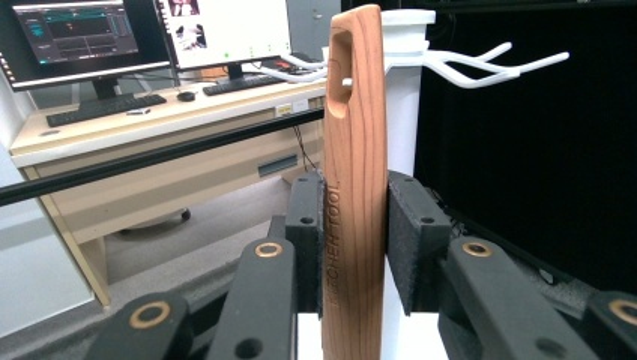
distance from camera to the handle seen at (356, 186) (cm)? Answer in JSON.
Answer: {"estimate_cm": 9.0}
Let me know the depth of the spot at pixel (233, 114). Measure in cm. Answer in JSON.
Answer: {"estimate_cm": 132.9}
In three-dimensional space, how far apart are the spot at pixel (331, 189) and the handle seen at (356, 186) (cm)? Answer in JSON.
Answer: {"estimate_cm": 0.7}
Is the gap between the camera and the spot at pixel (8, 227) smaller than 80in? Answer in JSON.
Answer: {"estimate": true}
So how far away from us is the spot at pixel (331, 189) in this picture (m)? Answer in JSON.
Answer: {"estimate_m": 0.093}
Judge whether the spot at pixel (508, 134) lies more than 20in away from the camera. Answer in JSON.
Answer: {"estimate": true}
